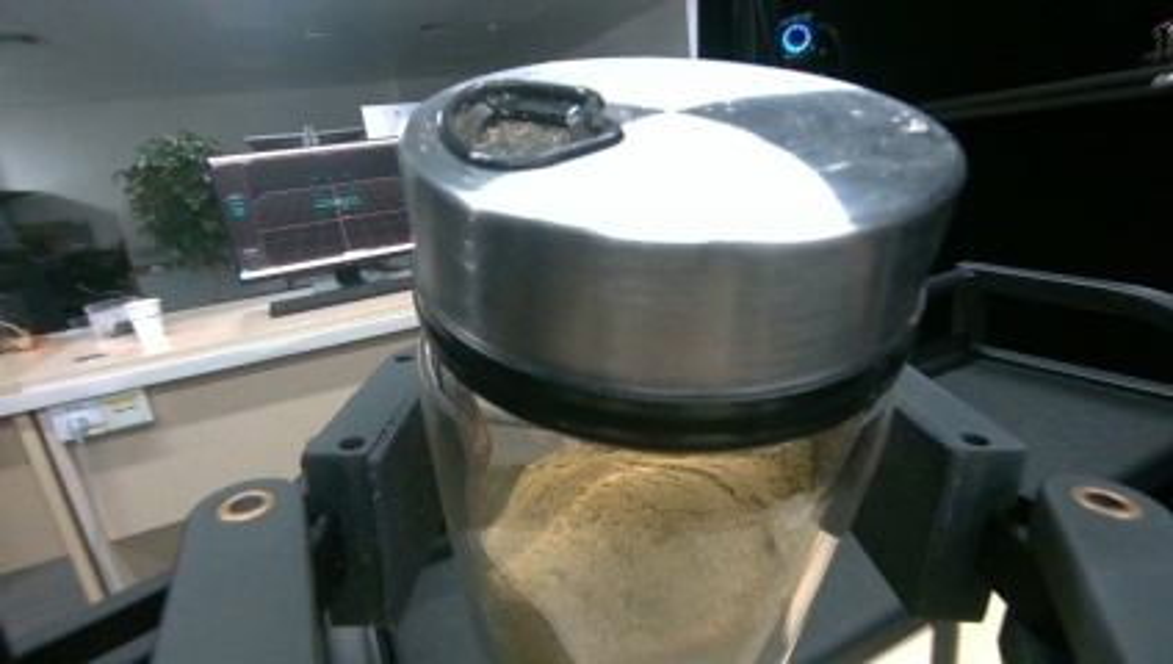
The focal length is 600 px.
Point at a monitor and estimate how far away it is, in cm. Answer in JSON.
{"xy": [311, 200], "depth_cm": 149.1}
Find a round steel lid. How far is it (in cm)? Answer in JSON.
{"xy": [673, 255], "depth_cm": 5.0}
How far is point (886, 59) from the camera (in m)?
1.063
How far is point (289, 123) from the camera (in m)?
3.817
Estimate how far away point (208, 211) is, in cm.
284.5
